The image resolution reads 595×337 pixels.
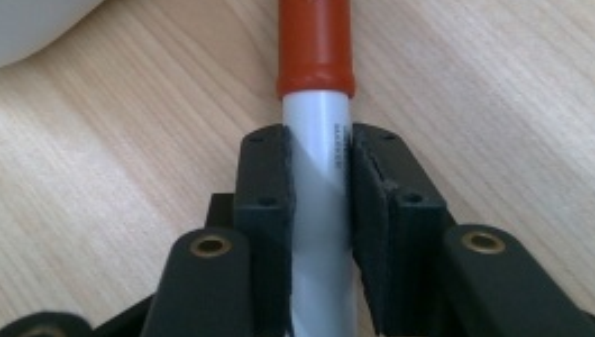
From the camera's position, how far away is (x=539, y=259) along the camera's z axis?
0.11m

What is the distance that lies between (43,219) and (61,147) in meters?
0.02

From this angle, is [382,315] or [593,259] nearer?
[382,315]

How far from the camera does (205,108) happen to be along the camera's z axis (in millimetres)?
114

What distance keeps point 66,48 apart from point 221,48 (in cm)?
3.9

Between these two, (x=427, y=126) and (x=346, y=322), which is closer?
(x=346, y=322)

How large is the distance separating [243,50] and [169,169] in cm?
3.3

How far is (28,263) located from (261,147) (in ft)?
0.22

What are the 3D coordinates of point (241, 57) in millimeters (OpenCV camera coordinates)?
(-14, -27, 116)

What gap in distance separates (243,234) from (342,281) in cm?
2.2

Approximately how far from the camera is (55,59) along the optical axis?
4.56 inches

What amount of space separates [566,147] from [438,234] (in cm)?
6.0

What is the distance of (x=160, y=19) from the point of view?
0.383ft

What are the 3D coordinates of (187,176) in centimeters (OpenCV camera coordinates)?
(-2.6, 0.2, 11.3)

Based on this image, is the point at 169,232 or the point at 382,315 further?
the point at 169,232

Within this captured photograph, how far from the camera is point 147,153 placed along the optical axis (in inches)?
4.47

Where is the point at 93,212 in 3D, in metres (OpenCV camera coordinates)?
(-0.048, 0.010, 0.112)

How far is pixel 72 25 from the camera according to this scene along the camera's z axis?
106 mm

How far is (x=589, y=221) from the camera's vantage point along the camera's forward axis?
11.1 centimetres

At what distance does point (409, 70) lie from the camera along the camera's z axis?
0.377ft

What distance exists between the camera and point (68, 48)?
11.6 centimetres
